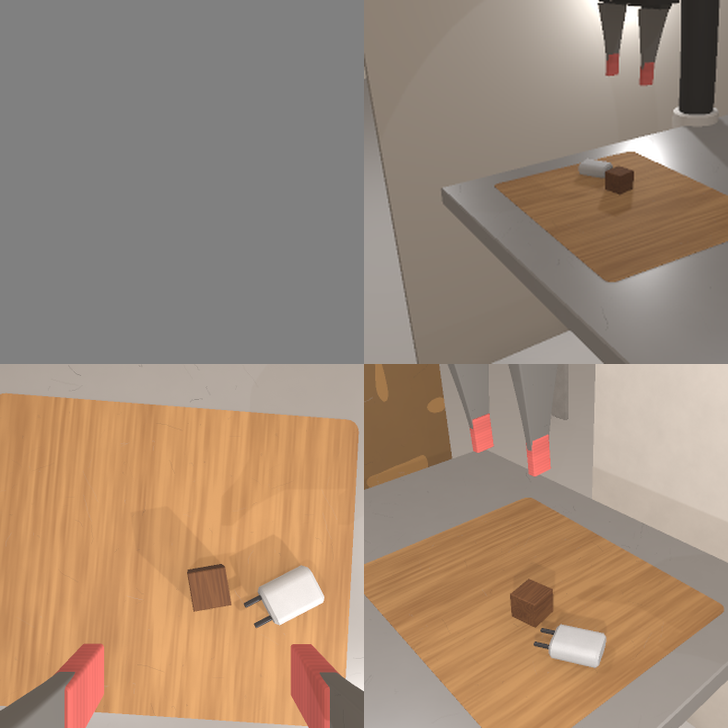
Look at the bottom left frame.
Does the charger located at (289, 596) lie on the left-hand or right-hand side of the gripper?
Right
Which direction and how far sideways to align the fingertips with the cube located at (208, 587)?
0.9 cm to the right
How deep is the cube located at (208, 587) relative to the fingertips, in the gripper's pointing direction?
13.8 cm
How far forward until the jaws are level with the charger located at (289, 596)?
14.9 cm
